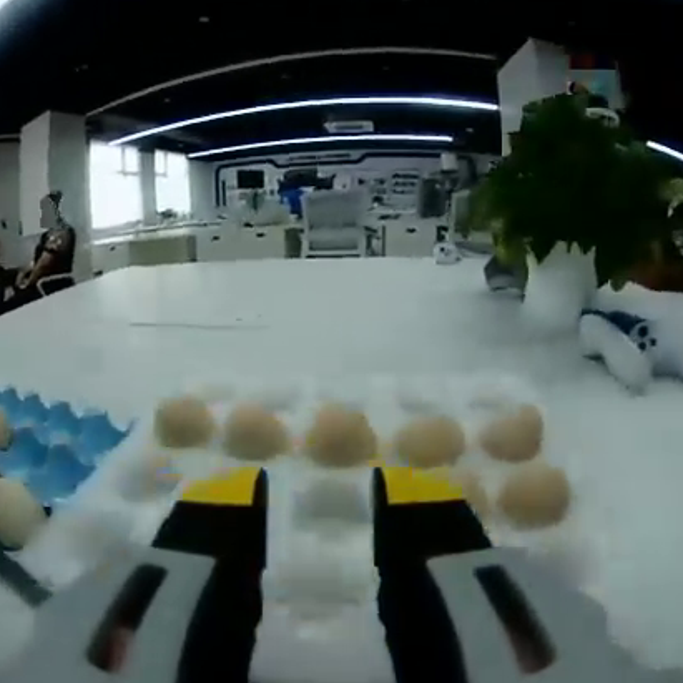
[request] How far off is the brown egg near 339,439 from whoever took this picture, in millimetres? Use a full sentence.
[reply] The brown egg near 339,439 lies at roughly 189mm from the camera.
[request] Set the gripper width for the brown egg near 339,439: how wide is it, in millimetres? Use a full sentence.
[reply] Width-wise, the brown egg near 339,439 comes in at 41mm.
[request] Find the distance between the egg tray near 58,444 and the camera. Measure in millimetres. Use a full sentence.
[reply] The egg tray near 58,444 sits 180mm from the camera.
